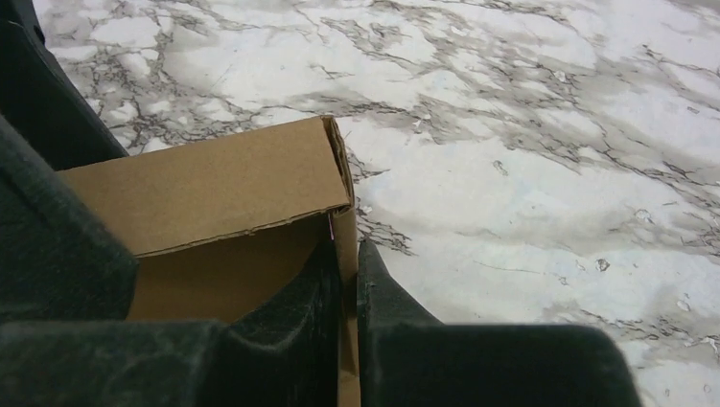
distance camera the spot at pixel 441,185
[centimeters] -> 25.1 cm.
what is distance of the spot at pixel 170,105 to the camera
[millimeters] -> 290 mm.
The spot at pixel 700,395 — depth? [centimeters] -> 18.7 cm.
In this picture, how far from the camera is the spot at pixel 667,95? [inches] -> 11.4 in.
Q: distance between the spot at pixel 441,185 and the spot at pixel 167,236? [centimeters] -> 18.8 cm.
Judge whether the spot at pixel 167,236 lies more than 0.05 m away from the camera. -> Yes.
